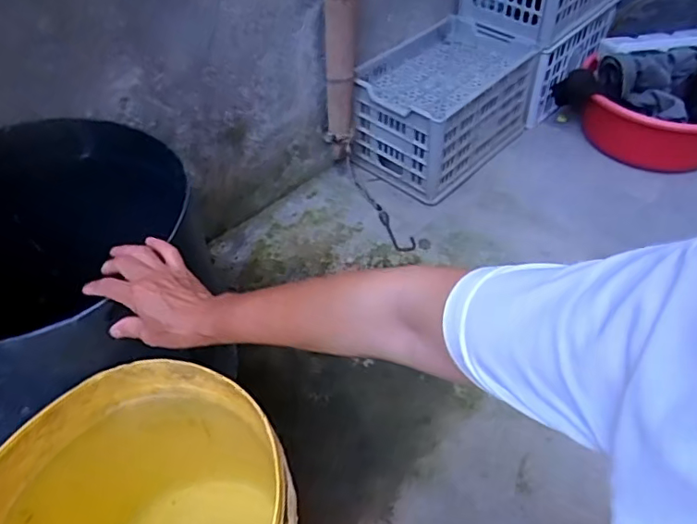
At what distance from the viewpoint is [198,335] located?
0.51m

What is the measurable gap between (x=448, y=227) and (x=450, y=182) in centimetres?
12.0

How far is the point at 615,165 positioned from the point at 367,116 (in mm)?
696

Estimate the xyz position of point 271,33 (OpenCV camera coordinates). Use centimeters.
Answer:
(-14.6, -43.8, 103.4)

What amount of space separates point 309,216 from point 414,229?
0.25 m

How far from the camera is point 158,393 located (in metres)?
0.65

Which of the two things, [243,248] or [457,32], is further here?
[457,32]

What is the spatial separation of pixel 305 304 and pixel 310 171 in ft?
3.02

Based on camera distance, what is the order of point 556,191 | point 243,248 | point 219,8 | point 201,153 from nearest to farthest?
point 219,8, point 201,153, point 243,248, point 556,191

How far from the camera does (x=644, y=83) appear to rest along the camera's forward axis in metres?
1.29

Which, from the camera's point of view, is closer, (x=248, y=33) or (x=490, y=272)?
(x=490, y=272)

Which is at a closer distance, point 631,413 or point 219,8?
point 631,413

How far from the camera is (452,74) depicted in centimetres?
133.2

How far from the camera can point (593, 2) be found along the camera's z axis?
4.505 feet

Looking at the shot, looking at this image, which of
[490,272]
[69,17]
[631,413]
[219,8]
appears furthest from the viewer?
[219,8]

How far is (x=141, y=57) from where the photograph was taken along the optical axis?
0.89m

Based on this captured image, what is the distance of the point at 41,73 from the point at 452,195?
0.88 metres

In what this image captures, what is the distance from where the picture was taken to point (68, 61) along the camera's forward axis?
82.6 cm

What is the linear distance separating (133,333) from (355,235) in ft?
2.43

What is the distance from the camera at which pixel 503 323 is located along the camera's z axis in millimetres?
288

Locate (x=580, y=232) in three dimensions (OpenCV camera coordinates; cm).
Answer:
(59.6, -7.5, 134.4)

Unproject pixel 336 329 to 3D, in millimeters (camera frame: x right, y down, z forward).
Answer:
(-9, 52, 428)

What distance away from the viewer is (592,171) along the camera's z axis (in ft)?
4.71
